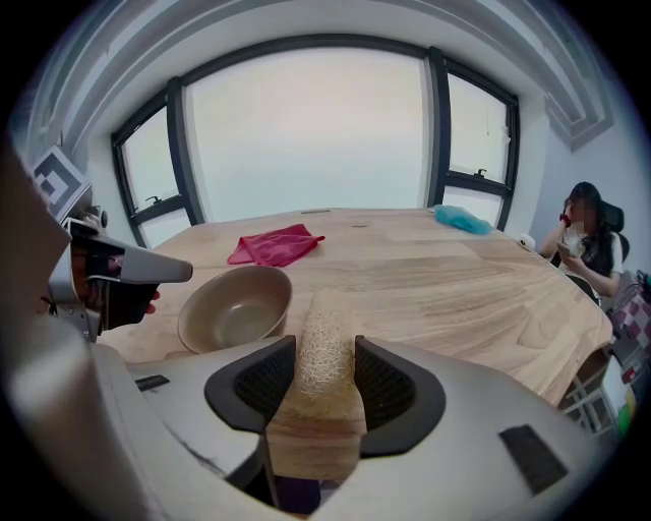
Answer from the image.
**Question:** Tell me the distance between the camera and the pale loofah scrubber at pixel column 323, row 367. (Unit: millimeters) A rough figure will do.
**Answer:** 80 mm

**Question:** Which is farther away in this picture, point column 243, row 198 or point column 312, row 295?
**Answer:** Point column 243, row 198

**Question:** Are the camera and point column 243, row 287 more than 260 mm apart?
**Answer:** No

